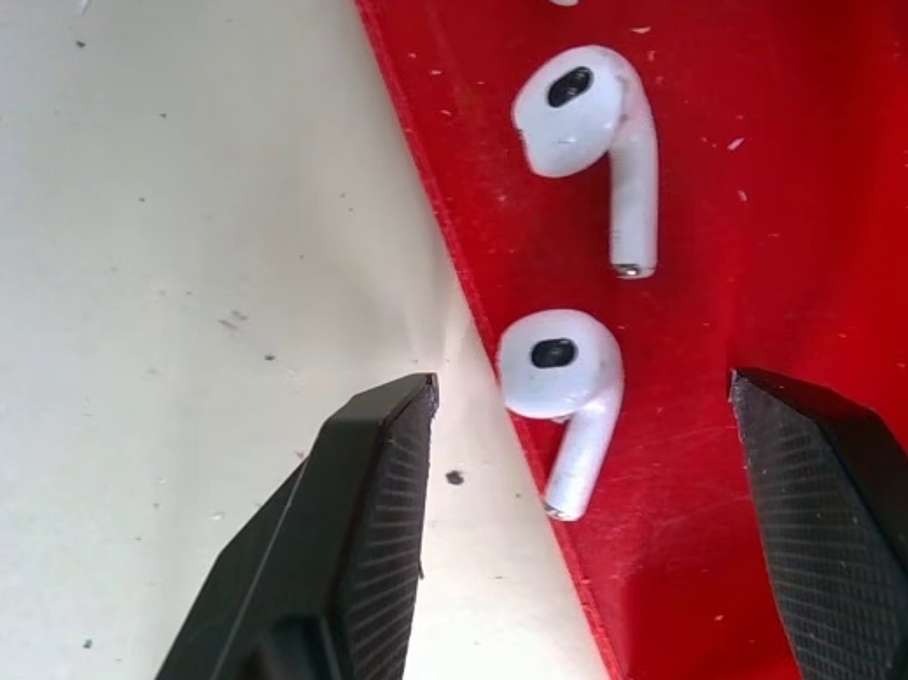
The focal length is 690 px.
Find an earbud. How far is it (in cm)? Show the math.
Location: (579, 111)
Edge pixels: (561, 54), (638, 276)
Apparent size = √((638 - 561)² + (276 - 54)²) = 235 px
Actual size ≈ 3.3 cm
Depth = focal length × actual size / apparent size = 690 × 3.3 / 235 = 9.7 cm
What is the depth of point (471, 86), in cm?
10.5
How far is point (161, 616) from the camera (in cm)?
12.1
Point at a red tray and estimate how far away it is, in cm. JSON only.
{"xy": [901, 242], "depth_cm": 11.1}
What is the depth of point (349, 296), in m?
0.113
